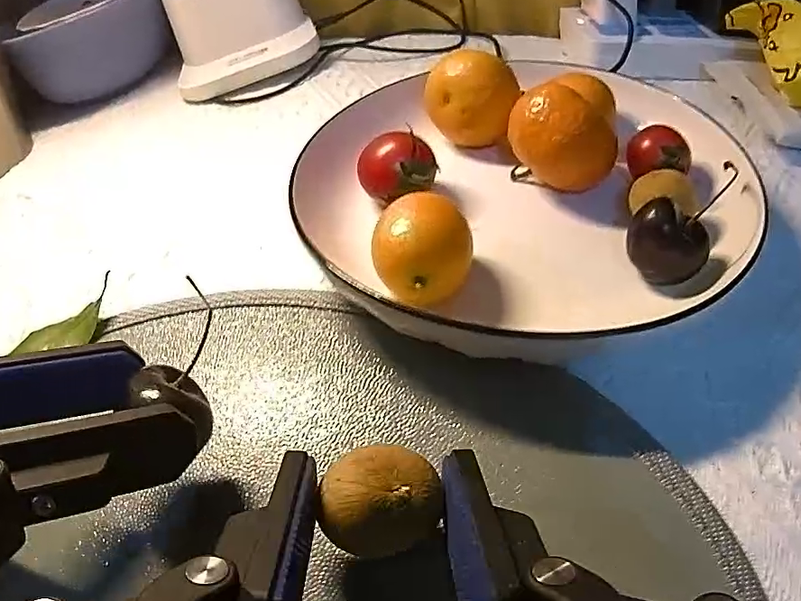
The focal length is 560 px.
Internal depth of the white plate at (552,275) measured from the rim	2.5 cm
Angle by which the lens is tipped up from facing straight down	45 degrees
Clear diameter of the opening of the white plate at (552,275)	16.2 cm
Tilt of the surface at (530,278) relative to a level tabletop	2 degrees
